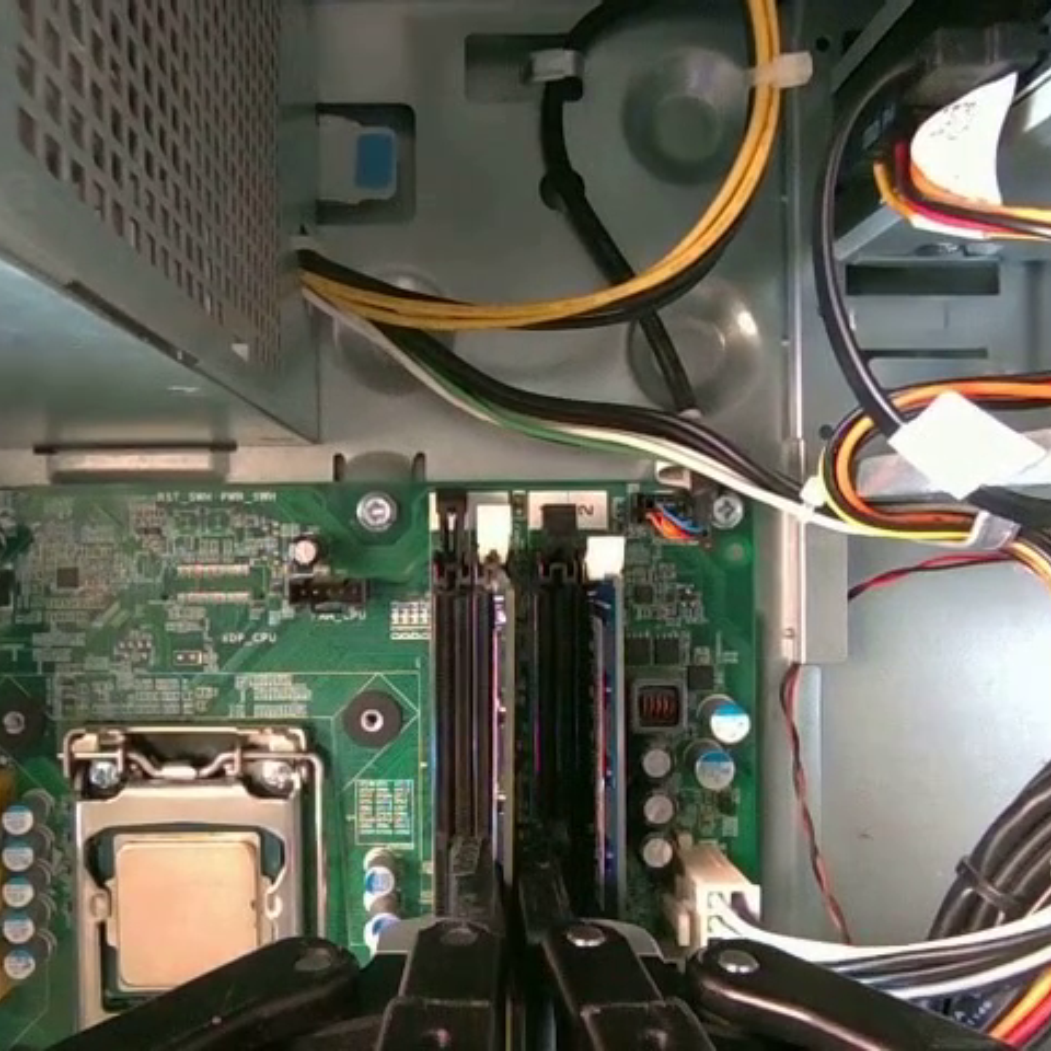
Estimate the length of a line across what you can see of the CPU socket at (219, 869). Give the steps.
True span: about 5.0 cm
Edges: (77, 878), (324, 863)
Apparent span = sqrt((324 - 77)^2 + (878 - 863)^2) = 247 px
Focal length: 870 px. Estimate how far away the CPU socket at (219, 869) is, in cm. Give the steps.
Distance from the camera = focal length * true span / apparent span = 870 * 5.0 / 247 = 17.6 cm
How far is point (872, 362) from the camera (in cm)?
18.6
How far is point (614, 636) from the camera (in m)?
0.160
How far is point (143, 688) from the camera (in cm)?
18.1
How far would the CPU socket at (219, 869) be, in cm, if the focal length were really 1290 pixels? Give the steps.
Distance from the camera = focal length * true span / apparent span = 1290 * 5.0 / 247 = 26.1 cm
